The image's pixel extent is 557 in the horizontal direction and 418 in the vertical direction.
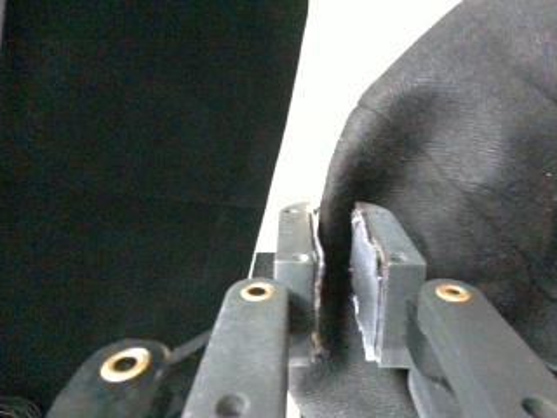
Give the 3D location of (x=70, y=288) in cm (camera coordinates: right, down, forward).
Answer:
(-57.8, 22.1, 108.3)

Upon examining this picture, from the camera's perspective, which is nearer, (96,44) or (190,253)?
(96,44)

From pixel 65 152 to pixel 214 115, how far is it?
39.6 cm

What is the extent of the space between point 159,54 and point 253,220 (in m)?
0.590

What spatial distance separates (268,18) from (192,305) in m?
0.944

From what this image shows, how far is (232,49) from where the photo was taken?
1051 mm

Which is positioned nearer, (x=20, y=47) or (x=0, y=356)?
(x=20, y=47)

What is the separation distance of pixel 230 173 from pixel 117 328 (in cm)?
59.9

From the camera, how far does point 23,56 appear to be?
0.845m

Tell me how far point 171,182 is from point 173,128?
158 mm

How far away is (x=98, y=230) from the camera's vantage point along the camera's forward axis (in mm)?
1074

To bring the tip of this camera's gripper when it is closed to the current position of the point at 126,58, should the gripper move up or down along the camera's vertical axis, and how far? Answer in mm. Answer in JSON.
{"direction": "up", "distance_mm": 376}

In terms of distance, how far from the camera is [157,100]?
3.345ft

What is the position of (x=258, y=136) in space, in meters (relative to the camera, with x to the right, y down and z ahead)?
(-0.061, -0.229, 1.202)

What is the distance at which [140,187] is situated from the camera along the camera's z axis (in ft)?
3.574

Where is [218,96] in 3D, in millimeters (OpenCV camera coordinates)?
(-170, -321, 1092)

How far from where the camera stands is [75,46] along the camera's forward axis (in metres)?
0.886

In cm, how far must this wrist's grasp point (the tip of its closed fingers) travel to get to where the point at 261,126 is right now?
111.7

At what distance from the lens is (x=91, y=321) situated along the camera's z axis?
1.151m

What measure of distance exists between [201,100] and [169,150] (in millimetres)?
168

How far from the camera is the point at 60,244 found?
1.029 m

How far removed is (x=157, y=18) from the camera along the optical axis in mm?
939

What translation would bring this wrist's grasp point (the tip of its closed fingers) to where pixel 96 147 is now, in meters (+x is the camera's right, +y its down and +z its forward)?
(-0.479, -0.165, 0.880)

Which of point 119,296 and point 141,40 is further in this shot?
point 119,296
